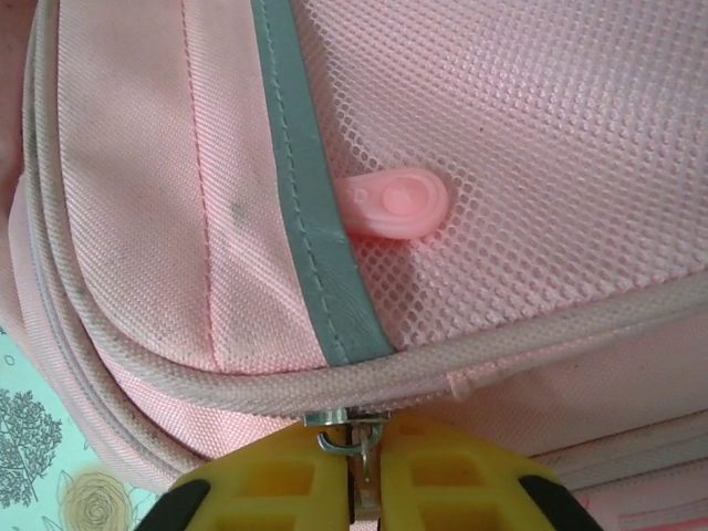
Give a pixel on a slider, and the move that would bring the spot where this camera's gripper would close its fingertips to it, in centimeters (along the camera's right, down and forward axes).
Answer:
[344,419], offset (-0.3, -1.1, -2.5)

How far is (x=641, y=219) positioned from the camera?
67 millimetres

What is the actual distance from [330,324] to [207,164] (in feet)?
0.150

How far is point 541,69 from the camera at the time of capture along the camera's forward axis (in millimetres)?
76

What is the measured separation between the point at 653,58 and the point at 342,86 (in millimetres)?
54

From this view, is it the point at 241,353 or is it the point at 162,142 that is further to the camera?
the point at 162,142

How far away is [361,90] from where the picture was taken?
8.4 centimetres

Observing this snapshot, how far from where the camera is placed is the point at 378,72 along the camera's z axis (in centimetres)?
8.4

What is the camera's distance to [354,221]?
7.3 cm

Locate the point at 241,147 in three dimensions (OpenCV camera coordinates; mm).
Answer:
(-23, -23, 86)

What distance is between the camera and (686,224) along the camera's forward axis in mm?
65

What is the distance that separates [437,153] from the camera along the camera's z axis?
3.00 inches

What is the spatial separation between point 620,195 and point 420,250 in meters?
0.033

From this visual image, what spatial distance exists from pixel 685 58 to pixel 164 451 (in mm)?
127

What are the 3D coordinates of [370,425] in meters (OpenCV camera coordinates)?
(0.002, 0.027, 0.073)

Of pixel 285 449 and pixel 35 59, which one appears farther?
pixel 35 59

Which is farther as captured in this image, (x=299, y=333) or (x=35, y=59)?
(x=35, y=59)

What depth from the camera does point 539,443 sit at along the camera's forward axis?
3.62 inches
